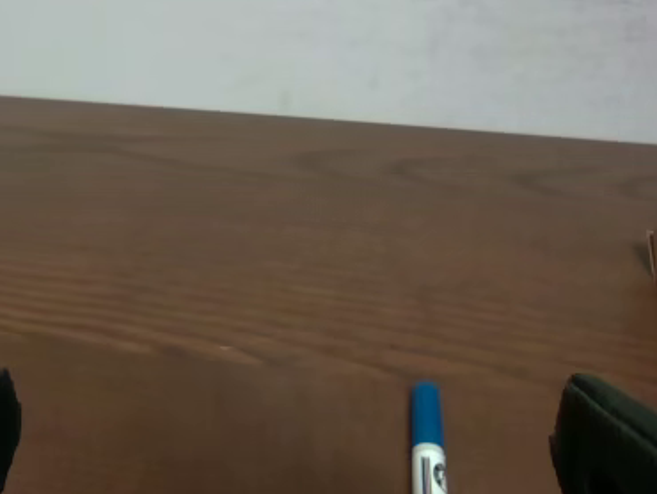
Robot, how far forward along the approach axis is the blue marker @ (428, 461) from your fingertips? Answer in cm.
Estimated 10.9 centimeters.
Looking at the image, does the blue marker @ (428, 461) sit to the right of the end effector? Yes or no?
yes
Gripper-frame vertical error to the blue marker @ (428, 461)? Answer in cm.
It's 14.8 centimeters down in the gripper's frame.
